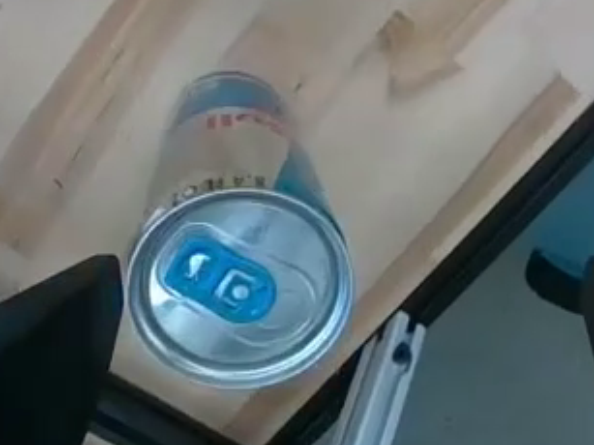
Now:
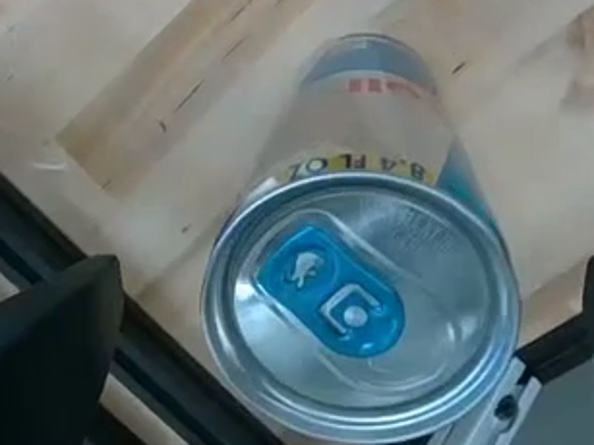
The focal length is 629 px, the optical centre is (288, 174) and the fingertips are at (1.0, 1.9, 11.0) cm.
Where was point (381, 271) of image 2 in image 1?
[251, 256]
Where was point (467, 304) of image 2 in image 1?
[316, 266]
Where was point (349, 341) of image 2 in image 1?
[241, 311]
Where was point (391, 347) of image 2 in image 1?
[271, 307]
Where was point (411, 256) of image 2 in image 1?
[270, 241]
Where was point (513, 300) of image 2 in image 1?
[346, 257]
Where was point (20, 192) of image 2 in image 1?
out of view
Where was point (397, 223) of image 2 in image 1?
[255, 220]
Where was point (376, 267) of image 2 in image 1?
[247, 254]
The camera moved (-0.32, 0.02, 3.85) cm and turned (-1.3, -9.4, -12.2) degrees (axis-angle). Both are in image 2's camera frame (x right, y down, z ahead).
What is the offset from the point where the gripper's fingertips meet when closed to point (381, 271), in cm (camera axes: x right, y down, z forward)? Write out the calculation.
In image 1: (251, 256)
Lens distortion: small
Without the rotation = (251, 256) rotated by (1.3, 9.4, 12.2) degrees = (339, 243)
Disparity in x = 339 - 381 = -42 px
Pixels from centre = 339 - 288 = 51 px
Depth = (focal length * move right - pixels from centre * move ahead) / disparity = (629 * (-0.32) - 51 * 3.85) / (-42) = (-201.28 - 196.35) / (-42) = -397.63 / (-42) = 9.5 cm
Right of the camera = (x - centre x) * depth / focal length = (381 - 288) * 9.5 / 629 = 1.4 cm
Down from the camera = (y - centre y) * depth / focal length = (271 - 174) * 9.5 / 629 = 1.5 cm
From the fingertips = (right, down, depth) - fingertips = (1.4, 1.5, 9.5) - (1.0, 1.9, 11.0) = (0.4, -0.4, -1.5) cm
Would closing now pinch that exact spot? yes
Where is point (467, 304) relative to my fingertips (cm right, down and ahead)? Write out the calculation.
In image 1: (316, 266)
Lens distortion: small
Without the rotation = (316, 266) rotated by (1.3, 9.4, 12.2) degrees = (401, 268)
Disparity in x = 401 - 467 = -66 px
Pixels from centre = 401 - 288 = 113 px
Depth = (focal length * move right - pixels from centre * move ahead) / disparity = (629 * (-0.32) - 113 * 3.85) / (-66) = (-201.28 - 435.05) / (-66) = -636.33 / (-66) = 9.6 cm
Right of the camera = (x - centre x) * depth / focal length = (467 - 288) * 9.6 / 629 = 2.7 cm
Down from the camera = (y - centre y) * depth / focal length = (304 - 174) * 9.6 / 629 = 2.0 cm
From the fingertips = (right, down, depth) - fingertips = (2.7, 2.0, 9.6) - (1.0, 1.9, 11.0) = (1.7, 0.1, -1.4) cm
Would closing now pinch that exact spot? yes
